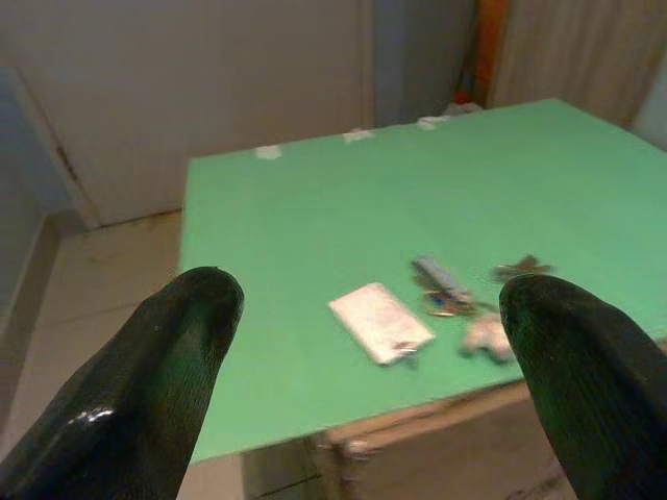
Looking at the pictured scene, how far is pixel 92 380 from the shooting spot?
0.060m

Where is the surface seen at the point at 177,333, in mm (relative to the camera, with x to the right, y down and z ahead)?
(-26, 14, 70)

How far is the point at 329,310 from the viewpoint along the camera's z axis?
0.371m

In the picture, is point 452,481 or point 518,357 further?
point 452,481

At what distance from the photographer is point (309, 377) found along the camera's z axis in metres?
0.320

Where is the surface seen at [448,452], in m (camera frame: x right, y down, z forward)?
(0.090, 0.158, 0.330)

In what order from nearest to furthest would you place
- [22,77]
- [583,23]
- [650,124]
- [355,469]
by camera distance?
[355,469]
[650,124]
[583,23]
[22,77]

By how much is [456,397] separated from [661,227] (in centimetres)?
30.7

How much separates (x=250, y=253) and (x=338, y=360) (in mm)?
165

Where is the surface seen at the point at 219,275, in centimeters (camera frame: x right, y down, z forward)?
(-2.5, 0.5, 9.3)

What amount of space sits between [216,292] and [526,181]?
504 millimetres

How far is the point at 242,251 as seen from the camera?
17.51 inches

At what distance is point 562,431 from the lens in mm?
78

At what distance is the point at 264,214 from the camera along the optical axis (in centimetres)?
49.7

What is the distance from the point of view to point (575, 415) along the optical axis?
0.074 meters

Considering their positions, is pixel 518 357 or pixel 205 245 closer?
pixel 518 357

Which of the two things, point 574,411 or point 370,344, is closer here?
point 574,411

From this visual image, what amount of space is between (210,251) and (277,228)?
77 mm

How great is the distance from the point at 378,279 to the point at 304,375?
0.388 feet

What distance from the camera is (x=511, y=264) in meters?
0.398

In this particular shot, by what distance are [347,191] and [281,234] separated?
11.0 centimetres

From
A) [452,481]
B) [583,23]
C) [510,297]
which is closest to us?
[510,297]

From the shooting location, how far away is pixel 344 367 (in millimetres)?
326
